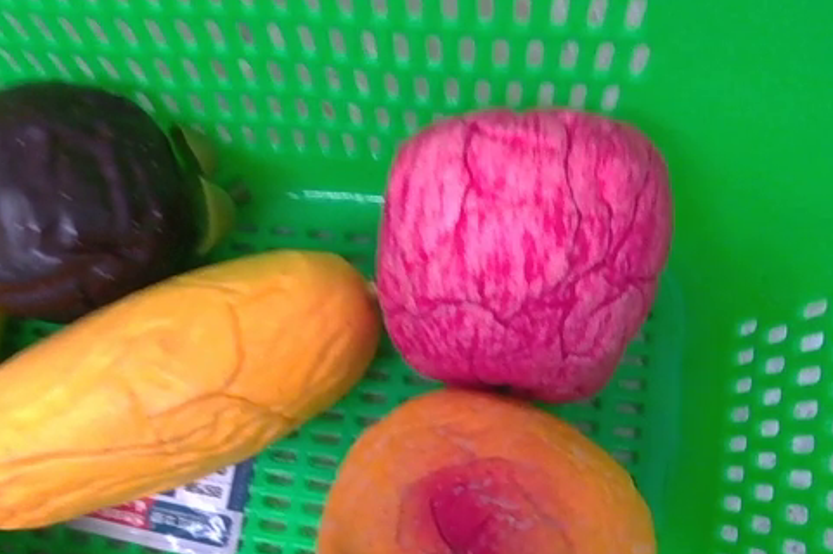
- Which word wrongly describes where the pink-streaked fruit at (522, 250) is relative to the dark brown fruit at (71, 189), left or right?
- left
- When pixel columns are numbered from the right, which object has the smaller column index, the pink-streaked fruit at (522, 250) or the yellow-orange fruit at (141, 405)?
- the pink-streaked fruit
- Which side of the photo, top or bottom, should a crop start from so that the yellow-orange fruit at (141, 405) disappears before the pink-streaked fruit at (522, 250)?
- bottom
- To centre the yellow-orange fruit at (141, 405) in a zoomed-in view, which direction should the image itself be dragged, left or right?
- right
